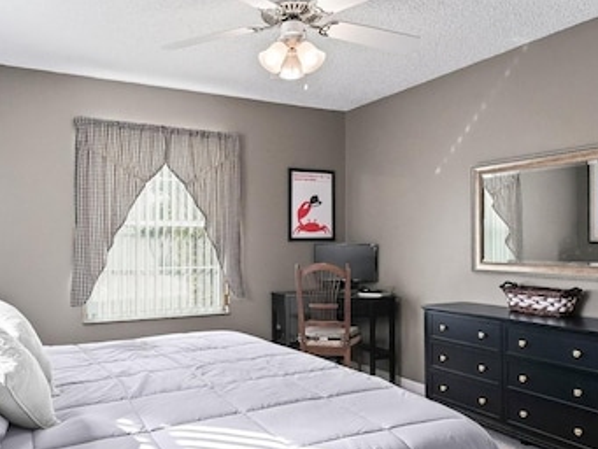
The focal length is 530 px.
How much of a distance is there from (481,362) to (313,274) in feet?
6.03

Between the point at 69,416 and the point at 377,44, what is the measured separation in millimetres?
2330

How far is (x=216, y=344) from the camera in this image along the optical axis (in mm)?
2952

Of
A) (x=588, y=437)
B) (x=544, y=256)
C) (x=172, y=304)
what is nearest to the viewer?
(x=588, y=437)

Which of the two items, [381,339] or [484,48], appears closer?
[484,48]

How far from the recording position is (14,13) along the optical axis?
2.97 meters

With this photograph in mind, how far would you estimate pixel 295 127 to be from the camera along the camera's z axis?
522 centimetres

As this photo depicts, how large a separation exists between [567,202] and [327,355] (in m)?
2.05

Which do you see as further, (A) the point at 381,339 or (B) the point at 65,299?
(A) the point at 381,339

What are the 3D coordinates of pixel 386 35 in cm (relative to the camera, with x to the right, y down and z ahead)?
(43, -96, 287)

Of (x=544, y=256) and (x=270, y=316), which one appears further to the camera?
(x=270, y=316)

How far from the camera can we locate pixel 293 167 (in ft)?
17.0

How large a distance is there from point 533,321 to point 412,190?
173cm

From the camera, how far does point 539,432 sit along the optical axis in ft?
10.7

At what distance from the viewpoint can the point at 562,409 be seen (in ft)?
10.3

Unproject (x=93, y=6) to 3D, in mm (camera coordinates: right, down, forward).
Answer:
(-1157, -1219, 2936)

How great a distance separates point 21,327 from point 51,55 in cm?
231

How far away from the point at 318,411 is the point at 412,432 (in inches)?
13.4

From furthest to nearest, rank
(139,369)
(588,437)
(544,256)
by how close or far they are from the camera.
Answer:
(544,256), (588,437), (139,369)

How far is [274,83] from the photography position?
14.9 ft

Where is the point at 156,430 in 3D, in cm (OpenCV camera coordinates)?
(-47, 68, 168)

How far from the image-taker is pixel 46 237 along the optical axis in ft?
12.9

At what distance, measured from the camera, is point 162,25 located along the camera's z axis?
10.6 feet
